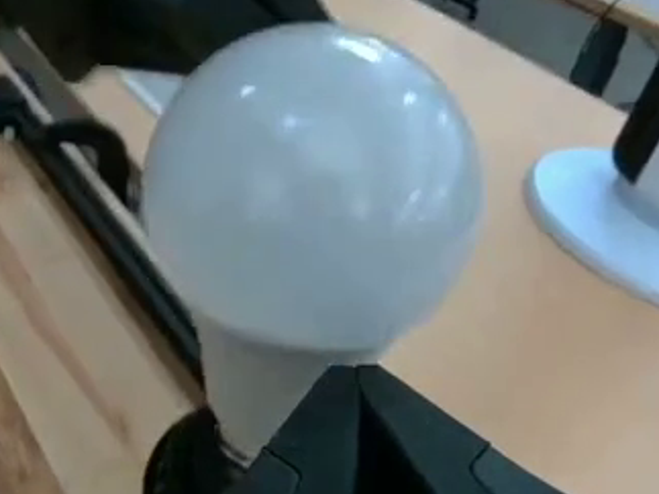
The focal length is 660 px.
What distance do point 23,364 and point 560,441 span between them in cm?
36.0

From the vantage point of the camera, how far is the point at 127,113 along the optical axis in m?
0.687

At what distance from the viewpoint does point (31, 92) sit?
0.656 meters

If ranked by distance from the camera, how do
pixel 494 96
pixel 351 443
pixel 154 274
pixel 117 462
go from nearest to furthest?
pixel 351 443 < pixel 117 462 < pixel 154 274 < pixel 494 96

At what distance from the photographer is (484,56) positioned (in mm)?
1084

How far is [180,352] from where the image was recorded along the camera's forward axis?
44.2 cm

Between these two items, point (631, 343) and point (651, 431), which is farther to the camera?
point (631, 343)

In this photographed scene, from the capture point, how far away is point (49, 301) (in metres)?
0.460

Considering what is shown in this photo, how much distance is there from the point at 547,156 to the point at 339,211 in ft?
2.359

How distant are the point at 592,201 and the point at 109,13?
2.069 feet

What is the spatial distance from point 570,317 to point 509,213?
155mm

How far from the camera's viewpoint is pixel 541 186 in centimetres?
72.0

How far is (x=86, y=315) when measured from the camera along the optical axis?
0.456 metres

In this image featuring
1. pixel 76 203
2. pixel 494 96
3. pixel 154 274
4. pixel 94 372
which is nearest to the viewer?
pixel 94 372

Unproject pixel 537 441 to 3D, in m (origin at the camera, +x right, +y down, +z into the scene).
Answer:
(0.142, 0.133, 0.455)

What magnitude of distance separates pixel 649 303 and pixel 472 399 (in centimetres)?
24.8

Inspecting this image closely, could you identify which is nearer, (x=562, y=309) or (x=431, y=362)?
(x=431, y=362)

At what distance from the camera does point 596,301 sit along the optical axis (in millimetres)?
605

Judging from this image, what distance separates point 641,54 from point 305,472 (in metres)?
1.716

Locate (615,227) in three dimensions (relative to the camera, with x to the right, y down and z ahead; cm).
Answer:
(28.1, -1.8, 67.1)

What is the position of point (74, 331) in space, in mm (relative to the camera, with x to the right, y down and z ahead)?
(-172, 57, 442)

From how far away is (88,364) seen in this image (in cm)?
42.2

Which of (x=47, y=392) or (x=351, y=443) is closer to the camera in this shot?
(x=351, y=443)
